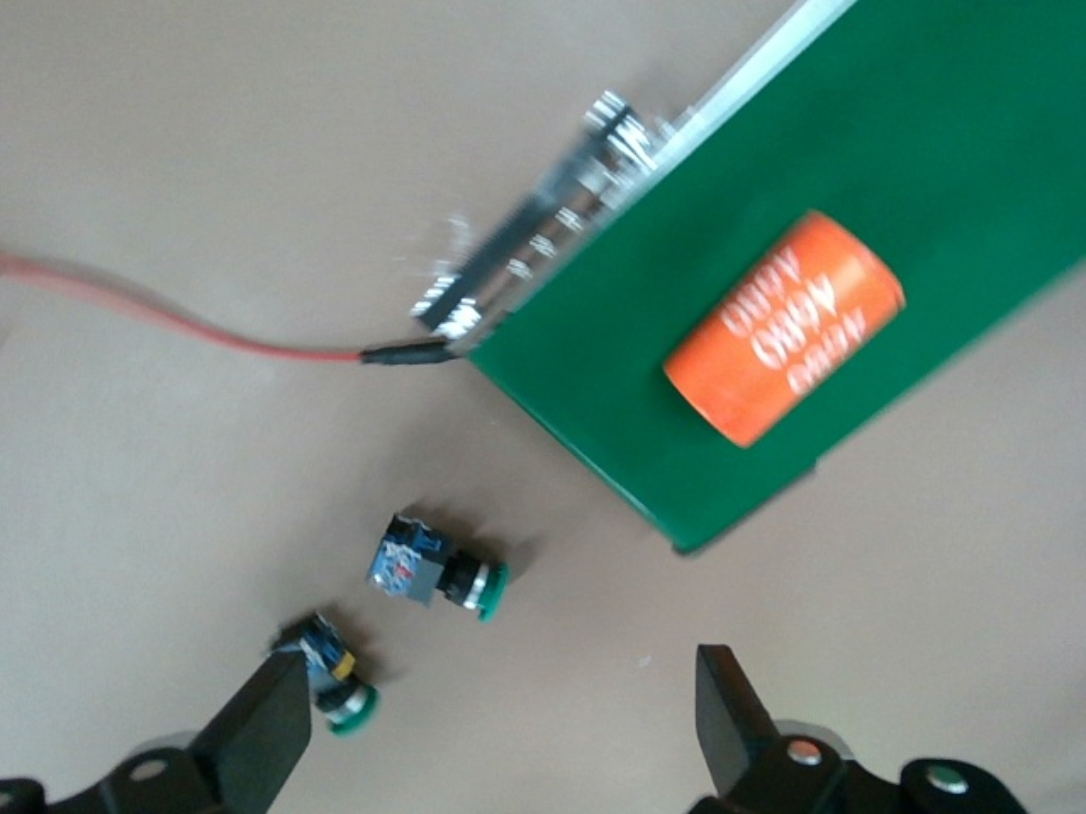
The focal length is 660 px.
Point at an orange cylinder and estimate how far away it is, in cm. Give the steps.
Location: (820, 295)
Edge pixels: (700, 413), (866, 248)
Apparent size = √((866 − 700)² + (413 − 248)²) = 234 px
True size ≈ 8.5 cm
Distance from the camera = focal length × true size ÷ apparent size = 660 × 8.5 ÷ 234 = 24.0 cm
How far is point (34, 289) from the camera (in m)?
0.335
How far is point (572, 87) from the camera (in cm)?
29.6
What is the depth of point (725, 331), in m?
0.259
